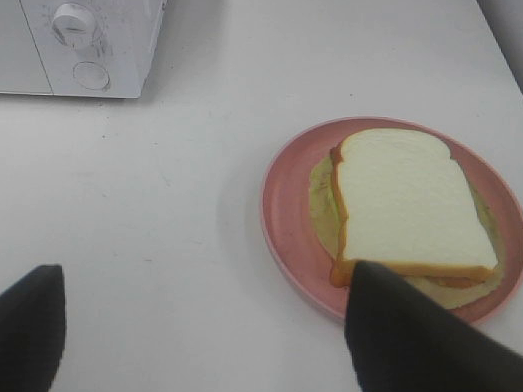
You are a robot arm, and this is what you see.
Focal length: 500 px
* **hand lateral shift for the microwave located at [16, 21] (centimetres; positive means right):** -17
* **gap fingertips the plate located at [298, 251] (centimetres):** 30
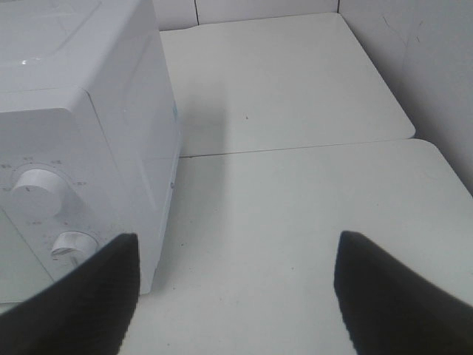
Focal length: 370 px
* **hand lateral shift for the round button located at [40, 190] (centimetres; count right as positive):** -14
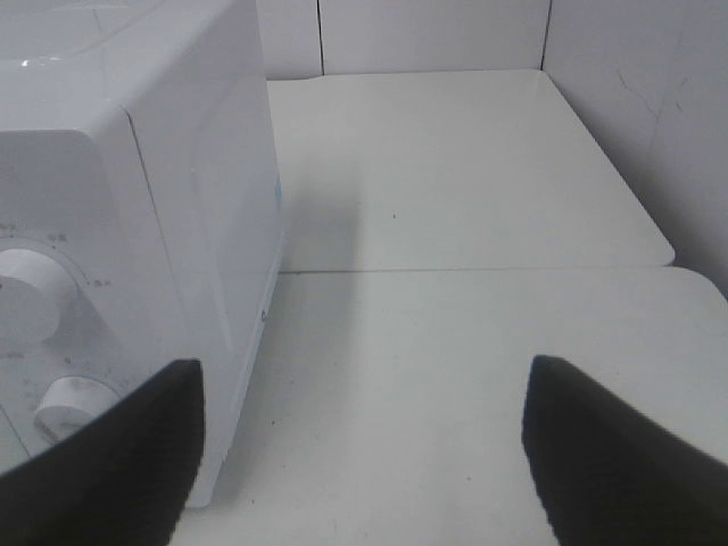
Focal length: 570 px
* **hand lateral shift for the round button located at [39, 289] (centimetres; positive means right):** -13
